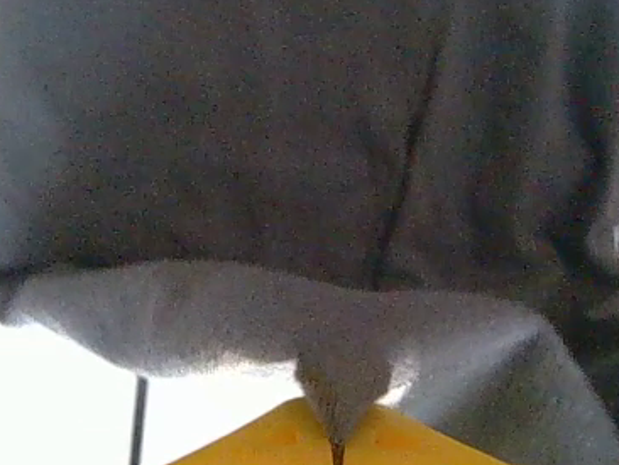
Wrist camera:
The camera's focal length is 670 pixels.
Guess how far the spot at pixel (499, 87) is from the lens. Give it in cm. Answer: 22.0 cm
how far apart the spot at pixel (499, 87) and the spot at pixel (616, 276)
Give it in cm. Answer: 9.9 cm
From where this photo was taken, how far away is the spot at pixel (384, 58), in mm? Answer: 197 mm
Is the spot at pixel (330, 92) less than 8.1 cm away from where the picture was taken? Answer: no
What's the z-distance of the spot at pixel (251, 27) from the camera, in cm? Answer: 17.6 cm
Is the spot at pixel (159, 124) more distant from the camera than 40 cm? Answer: no
